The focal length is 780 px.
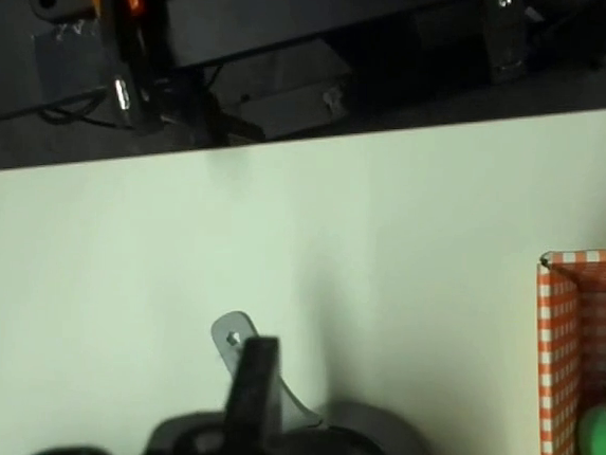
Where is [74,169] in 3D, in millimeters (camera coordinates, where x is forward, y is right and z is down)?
(540, -156, -39)

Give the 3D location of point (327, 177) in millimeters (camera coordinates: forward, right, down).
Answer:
(491, 16, -31)

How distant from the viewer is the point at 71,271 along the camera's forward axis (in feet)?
1.767

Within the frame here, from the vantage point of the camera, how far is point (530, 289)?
459 millimetres

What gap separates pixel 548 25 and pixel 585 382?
85.8 centimetres

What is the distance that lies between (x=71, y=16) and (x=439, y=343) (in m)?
0.295

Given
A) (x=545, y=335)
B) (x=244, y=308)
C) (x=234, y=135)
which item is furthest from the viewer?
(x=234, y=135)

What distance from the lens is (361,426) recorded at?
418mm

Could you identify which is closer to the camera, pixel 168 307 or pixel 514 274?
pixel 514 274

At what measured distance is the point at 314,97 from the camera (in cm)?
132.9

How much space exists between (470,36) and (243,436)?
1.125m

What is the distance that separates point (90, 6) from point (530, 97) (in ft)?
3.032

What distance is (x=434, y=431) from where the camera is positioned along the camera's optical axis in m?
0.475

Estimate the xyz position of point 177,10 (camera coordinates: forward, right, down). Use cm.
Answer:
(46.2, -7.3, -12.6)

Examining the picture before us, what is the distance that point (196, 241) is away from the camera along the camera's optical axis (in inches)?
20.28

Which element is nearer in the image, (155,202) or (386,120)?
(155,202)

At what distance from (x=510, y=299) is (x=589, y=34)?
0.825 metres

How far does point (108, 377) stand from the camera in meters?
0.532

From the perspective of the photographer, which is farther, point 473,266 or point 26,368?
point 26,368

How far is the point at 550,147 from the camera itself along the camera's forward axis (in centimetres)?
45.6

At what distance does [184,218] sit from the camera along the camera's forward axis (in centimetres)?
51.7

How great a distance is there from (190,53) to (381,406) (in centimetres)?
24.3

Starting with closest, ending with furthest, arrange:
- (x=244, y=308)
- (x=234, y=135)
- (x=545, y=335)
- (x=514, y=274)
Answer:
(x=545, y=335) < (x=514, y=274) < (x=244, y=308) < (x=234, y=135)
